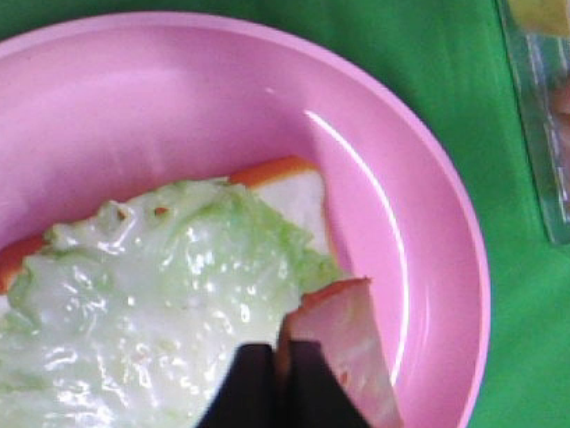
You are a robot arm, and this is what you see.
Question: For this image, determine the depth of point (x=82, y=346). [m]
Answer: around 0.200 m

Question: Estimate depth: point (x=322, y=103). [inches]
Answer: around 8.2 in

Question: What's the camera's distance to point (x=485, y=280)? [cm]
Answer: around 22.8 cm

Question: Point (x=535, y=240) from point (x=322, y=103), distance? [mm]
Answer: around 115 mm

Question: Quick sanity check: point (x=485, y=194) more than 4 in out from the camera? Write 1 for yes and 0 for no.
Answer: 1

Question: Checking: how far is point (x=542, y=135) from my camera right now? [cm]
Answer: around 25.1 cm

